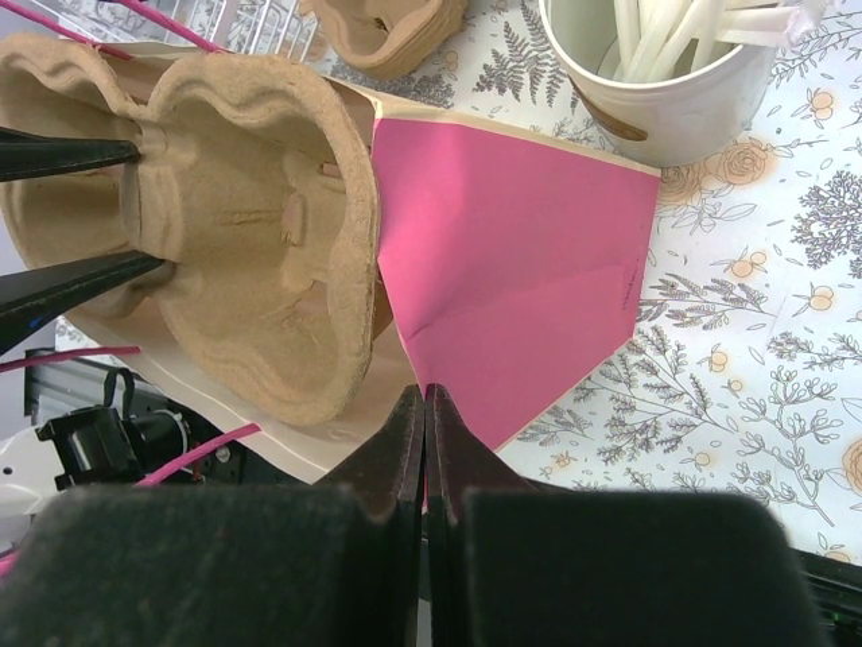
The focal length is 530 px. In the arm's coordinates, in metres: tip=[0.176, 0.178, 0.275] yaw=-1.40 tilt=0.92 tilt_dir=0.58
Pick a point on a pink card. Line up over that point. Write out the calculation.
Pink card: at (516, 239)
Going straight down, the gripper lands at: (601, 340)
Error right in the image ≈ 0.016 m (measured in the arm's xy plane; from this camera angle, the point appears left of the landing spot)
Error up in the image ≈ 0.046 m
Image right, in the arm's axes = (cos(yaw), sin(yaw)) = (cos(-1.40), sin(-1.40)) = (0.170, -0.985)
Image up, in the arm's axes = (-sin(yaw), cos(yaw)) = (0.985, 0.170)
Move = error right * image right + error up * image up = 0.016 * (0.170, -0.985) + 0.046 * (0.985, 0.170) = (0.048, -0.008) m
New position = tip + move = (0.176, 0.178) + (0.048, -0.008) = (0.224, 0.170) m
Length of the move = sqrt(0.048^2 + (-0.008)^2) = 0.049 m
Lined up before moving (within 0.02 m)? 0.049 >= 0.02, so no
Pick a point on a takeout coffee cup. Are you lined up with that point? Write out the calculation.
Takeout coffee cup: at (675, 121)
Going straight down, the gripper lands at: (601, 340)
Error right in the image ≈ 0.053 m
Error up in the image ≈ 0.117 m
Image right, in the arm's axes = (cos(yaw), sin(yaw)) = (cos(-1.40), sin(-1.40)) = (0.170, -0.985)
Image up, in the arm's axes = (-sin(yaw), cos(yaw)) = (0.985, 0.170)
Move = error right * image right + error up * image up = 0.053 * (0.170, -0.985) + 0.117 * (0.985, 0.170) = (0.124, -0.032) m
New position = tip + move = (0.176, 0.178) + (0.124, -0.032) = (0.300, 0.146) m
Length of the move = sqrt(0.124^2 + (-0.032)^2) = 0.128 m
Lined up (within 0.02 m)? 0.128 >= 0.02, so no
